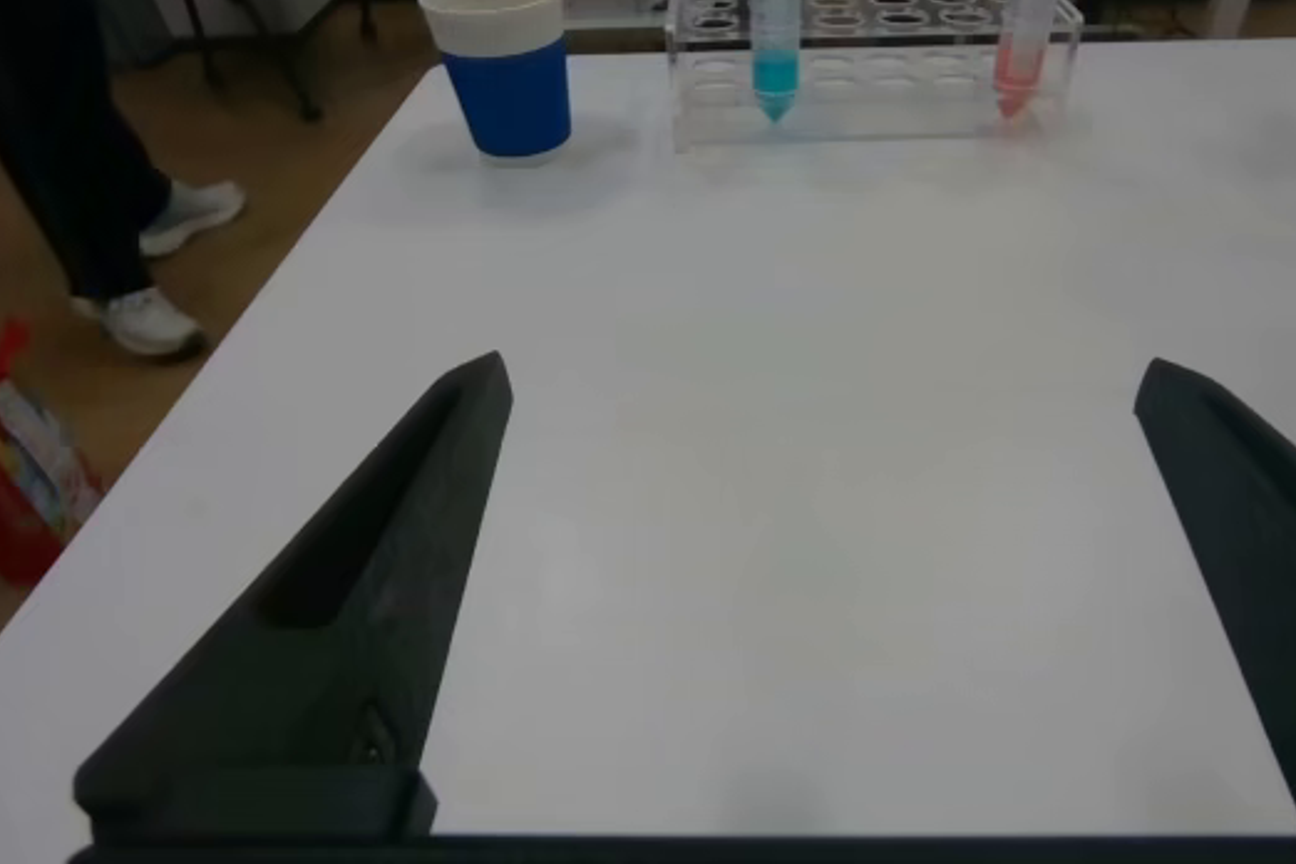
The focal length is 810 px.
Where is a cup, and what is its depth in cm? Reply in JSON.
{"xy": [517, 40], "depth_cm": 42.9}
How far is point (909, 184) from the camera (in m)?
0.46
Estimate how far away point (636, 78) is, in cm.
57.9
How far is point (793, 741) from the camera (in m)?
0.23
